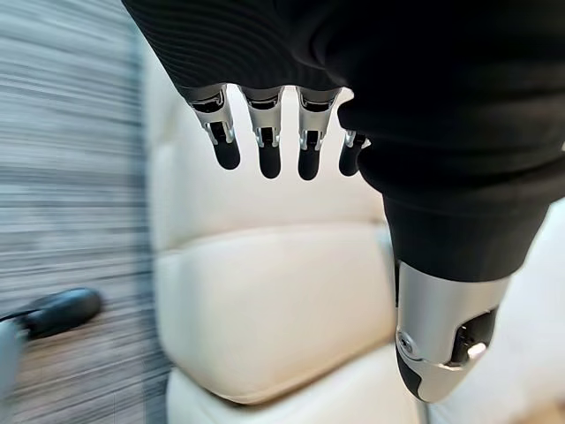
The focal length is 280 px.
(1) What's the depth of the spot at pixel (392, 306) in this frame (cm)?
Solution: ~45.4 centimeters
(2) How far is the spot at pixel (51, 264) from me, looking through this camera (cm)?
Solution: ~48.4 centimeters
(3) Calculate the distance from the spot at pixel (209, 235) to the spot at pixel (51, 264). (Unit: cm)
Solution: ~36.7 centimeters
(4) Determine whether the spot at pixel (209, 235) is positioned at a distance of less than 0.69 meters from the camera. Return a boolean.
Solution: True
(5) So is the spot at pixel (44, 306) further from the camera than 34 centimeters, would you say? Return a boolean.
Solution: True
